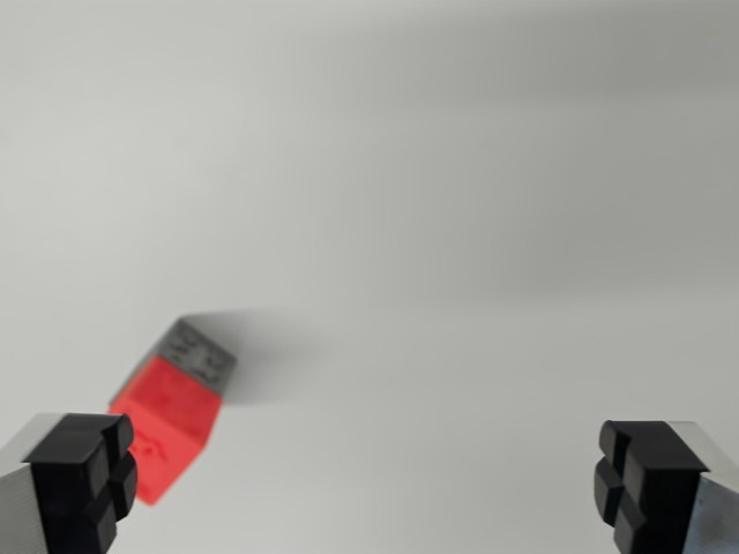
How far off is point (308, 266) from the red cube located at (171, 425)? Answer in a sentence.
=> Taking depth into account, the red cube located at (171, 425) and point (308, 266) are 14.1 cm apart.
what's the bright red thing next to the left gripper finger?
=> a small block
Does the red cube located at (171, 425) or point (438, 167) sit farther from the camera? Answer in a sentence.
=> As for the red cube located at (171, 425) and point (438, 167), the farther away is point (438, 167).
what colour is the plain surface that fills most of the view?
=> it's a light grey.
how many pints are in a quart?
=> two pints
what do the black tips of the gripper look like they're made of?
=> rubber or plastic
